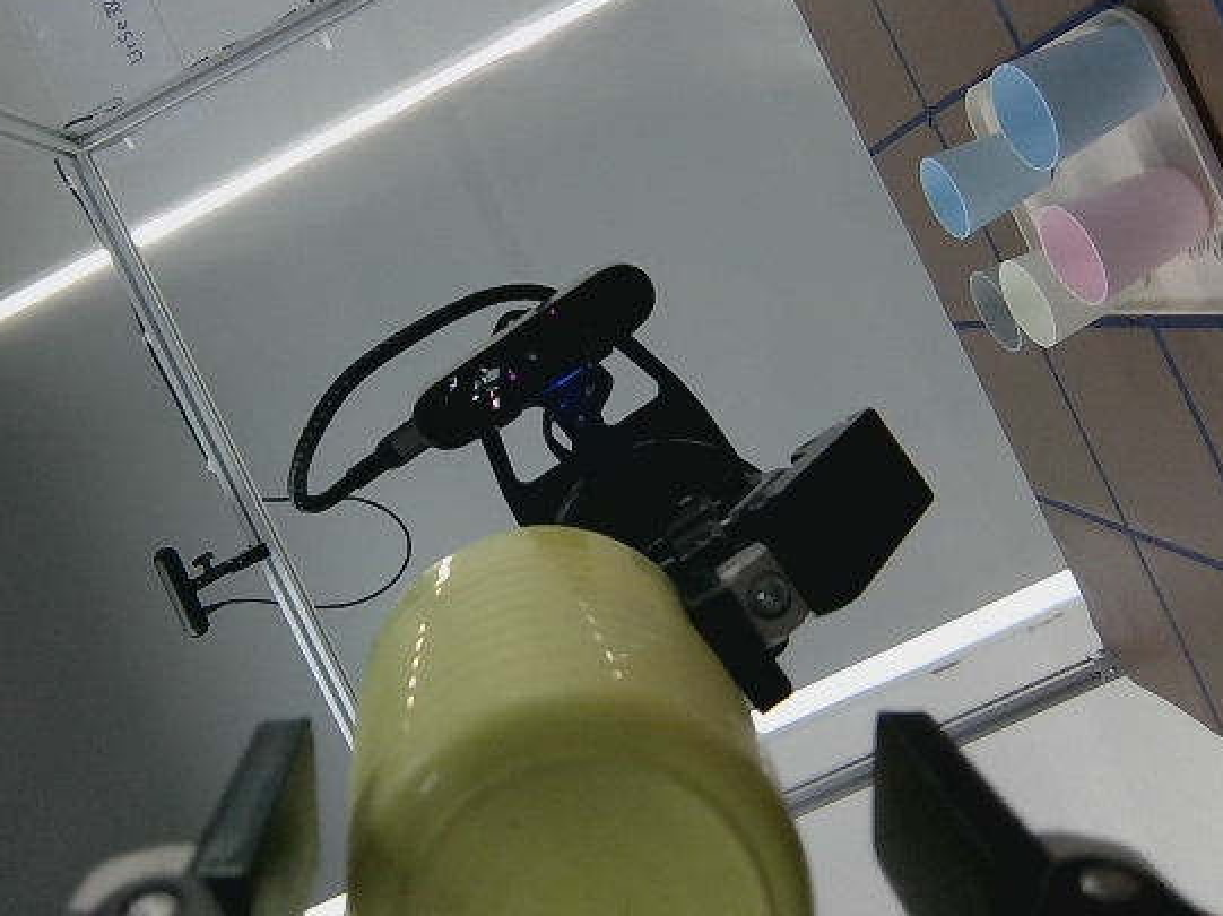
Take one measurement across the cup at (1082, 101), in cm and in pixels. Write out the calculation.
Actual size: about 6.7 cm
Edge pixels: (1054, 44), (1100, 137)
Size in pixels = sqrt((1100 - 1054)^2 + (137 - 44)^2) = 104 px
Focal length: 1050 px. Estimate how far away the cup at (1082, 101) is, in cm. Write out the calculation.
Depth = focal length * actual size / size in pixels = 1050 * 6.7 / 104 = 67.6 cm
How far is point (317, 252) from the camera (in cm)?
267.7
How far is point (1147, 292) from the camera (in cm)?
82.1
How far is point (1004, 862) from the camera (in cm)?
11.1
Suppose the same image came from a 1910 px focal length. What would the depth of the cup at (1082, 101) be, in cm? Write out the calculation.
Depth = focal length * actual size / size in pixels = 1910 * 6.7 / 104 = 123.0 cm
